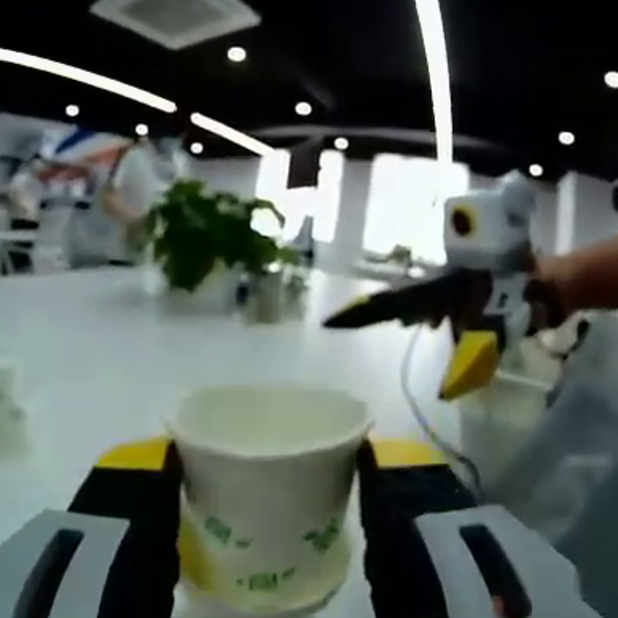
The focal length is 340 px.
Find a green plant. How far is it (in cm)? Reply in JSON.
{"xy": [199, 228], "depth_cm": 68.2}
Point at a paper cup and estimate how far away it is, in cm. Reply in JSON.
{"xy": [269, 539], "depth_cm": 8.6}
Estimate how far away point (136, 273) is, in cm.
119.4
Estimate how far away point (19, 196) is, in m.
3.053
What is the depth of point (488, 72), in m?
2.117
